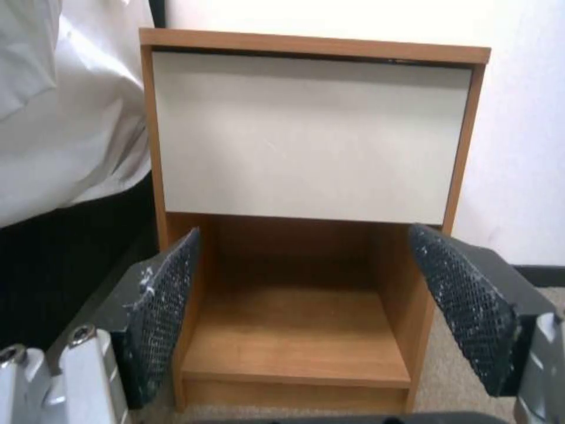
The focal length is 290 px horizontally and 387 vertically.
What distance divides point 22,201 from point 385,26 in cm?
63.6

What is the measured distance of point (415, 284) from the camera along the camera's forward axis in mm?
460

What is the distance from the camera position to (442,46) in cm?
30.7

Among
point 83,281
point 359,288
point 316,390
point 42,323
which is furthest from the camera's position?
point 359,288

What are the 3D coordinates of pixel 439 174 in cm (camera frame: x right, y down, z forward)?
(20.0, -3.8, 36.1)

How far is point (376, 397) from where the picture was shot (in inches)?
19.06

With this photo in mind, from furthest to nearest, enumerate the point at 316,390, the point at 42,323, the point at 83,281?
1. the point at 316,390
2. the point at 83,281
3. the point at 42,323

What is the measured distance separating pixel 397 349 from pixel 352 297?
0.13m

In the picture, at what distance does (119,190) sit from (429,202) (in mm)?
405

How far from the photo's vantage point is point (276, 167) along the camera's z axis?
1.180ft

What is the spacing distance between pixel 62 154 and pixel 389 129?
35.6cm

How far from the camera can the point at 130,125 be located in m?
0.43

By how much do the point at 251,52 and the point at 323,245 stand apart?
453mm

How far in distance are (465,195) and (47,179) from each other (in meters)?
0.81

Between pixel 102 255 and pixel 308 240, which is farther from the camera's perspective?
pixel 308 240

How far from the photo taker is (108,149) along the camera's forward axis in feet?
1.18

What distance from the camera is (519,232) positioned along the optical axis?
73.0cm

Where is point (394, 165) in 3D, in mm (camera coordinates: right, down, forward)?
(142, -46, 358)

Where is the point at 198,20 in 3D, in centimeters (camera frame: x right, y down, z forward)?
(-17.4, -30.2, 59.0)

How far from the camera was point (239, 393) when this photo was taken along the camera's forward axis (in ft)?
1.57

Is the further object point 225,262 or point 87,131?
point 225,262

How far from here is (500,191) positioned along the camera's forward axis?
0.70 metres
